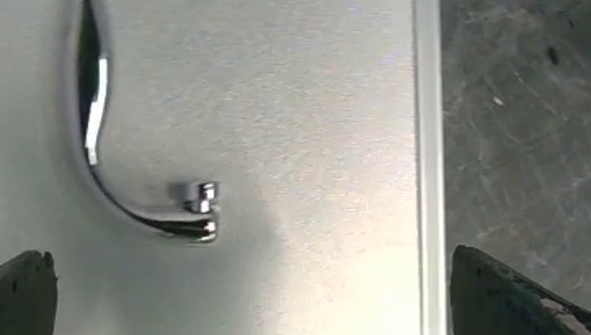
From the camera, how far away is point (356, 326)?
0.715 ft

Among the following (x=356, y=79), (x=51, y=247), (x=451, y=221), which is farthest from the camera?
(x=451, y=221)

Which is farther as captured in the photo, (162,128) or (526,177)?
(526,177)

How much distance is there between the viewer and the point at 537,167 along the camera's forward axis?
0.42 metres

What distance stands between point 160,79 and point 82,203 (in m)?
0.04

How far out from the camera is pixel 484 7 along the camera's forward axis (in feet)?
1.35

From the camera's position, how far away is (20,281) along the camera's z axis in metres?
0.12

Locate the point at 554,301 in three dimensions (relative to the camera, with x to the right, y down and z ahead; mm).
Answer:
(40, 21, 110)

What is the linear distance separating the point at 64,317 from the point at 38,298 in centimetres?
6.9

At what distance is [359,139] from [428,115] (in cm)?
2.5

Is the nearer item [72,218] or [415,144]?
[72,218]

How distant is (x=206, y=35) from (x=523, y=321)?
13.3cm

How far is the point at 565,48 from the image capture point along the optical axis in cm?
42.6

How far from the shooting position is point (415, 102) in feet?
0.74

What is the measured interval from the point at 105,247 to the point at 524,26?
0.31m

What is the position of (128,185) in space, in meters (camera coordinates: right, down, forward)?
(-0.048, 0.005, 0.200)

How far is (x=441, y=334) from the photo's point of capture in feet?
0.75

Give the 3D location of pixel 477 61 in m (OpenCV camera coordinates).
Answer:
(0.103, -0.061, 0.410)

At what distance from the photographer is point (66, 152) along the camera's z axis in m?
0.20

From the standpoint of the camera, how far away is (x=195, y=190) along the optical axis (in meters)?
0.20

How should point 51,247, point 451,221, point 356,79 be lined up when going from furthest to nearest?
1. point 451,221
2. point 356,79
3. point 51,247

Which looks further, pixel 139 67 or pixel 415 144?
pixel 415 144

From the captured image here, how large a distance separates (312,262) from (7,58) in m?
0.11
